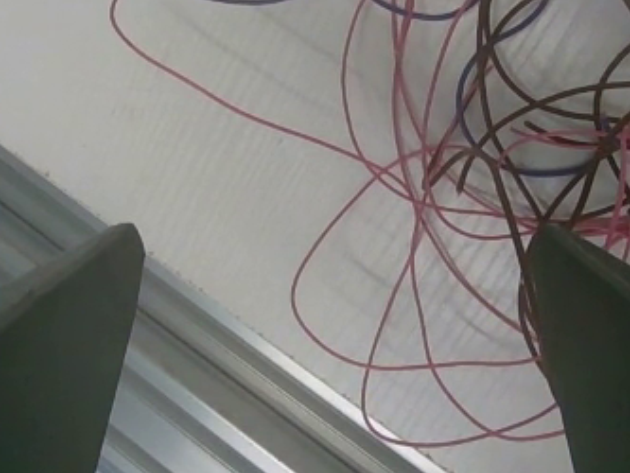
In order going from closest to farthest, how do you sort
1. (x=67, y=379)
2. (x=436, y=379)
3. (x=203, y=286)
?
(x=67, y=379)
(x=436, y=379)
(x=203, y=286)

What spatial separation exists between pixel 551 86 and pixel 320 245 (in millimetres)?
98

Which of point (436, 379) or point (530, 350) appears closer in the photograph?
point (530, 350)

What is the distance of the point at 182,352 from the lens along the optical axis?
306 millimetres

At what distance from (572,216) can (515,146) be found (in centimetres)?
2.8

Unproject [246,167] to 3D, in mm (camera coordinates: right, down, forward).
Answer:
(-25, -26, 272)

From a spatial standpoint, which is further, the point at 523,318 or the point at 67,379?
the point at 523,318

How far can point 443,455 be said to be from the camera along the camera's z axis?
0.274 metres

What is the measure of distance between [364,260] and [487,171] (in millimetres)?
55

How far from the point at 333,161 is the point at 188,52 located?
0.069m

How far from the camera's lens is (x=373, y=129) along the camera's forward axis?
0.250m

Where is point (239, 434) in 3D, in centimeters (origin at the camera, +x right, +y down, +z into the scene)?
(-3.0, 7.8, 30.3)

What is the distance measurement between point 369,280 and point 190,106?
0.093m

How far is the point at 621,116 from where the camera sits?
219 millimetres

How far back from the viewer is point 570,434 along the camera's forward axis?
130 millimetres

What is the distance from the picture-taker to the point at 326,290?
273 millimetres

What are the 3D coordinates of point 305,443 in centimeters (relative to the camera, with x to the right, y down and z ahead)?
(-0.3, 8.0, 29.6)

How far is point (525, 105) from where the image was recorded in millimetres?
230

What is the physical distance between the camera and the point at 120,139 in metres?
0.290

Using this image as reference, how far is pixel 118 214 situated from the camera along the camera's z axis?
299 mm

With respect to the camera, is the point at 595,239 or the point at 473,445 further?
the point at 473,445

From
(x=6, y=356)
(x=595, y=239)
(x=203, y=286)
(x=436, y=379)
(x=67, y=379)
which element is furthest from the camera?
(x=203, y=286)

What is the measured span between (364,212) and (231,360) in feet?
0.280
